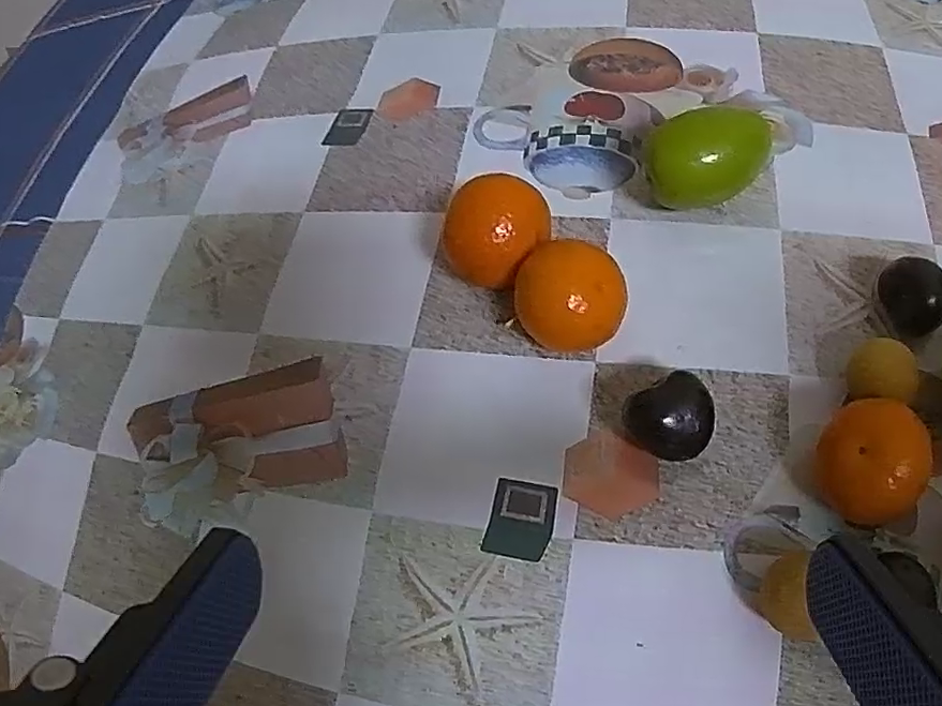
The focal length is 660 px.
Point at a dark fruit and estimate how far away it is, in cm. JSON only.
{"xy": [668, 420], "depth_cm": 18.6}
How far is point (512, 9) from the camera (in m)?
0.316
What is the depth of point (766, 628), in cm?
17.1
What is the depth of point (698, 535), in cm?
18.7
